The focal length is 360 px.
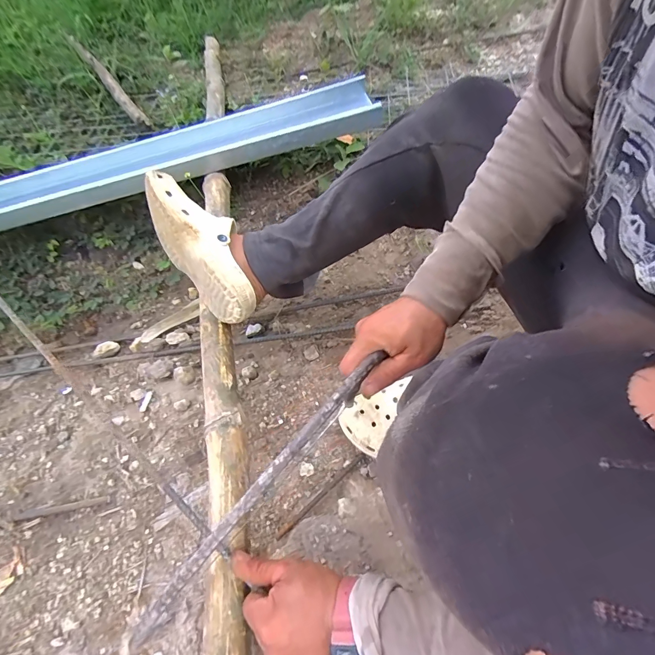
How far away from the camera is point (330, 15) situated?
110.1 centimetres

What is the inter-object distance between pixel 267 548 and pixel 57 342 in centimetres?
61.5

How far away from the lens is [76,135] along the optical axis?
0.933m

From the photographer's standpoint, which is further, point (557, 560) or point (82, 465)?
point (82, 465)

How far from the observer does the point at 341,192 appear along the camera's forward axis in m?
0.515

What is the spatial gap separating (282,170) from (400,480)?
85.3 centimetres

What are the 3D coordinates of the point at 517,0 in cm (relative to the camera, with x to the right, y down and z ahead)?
(59.8, -102.8, 111.9)

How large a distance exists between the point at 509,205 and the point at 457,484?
30.6 centimetres

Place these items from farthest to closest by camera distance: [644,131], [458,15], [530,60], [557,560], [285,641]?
[458,15] → [530,60] → [285,641] → [644,131] → [557,560]

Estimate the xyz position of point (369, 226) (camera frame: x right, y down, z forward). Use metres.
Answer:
(0.064, -0.155, 0.550)

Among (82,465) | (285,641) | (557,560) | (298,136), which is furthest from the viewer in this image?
(298,136)

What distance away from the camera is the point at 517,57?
1002 millimetres

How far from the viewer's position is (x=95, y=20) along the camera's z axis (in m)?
1.006

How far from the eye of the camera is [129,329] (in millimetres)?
748

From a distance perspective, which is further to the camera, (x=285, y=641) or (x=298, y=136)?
(x=298, y=136)

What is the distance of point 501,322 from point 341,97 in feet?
1.964

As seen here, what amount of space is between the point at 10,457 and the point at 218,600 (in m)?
0.498

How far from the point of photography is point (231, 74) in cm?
105.7

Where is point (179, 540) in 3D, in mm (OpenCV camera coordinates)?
(-204, 293, 491)

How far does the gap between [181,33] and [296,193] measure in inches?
32.04

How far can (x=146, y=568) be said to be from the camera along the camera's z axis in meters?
0.474

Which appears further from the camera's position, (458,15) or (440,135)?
(458,15)

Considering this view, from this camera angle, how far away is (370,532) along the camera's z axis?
18.10 inches
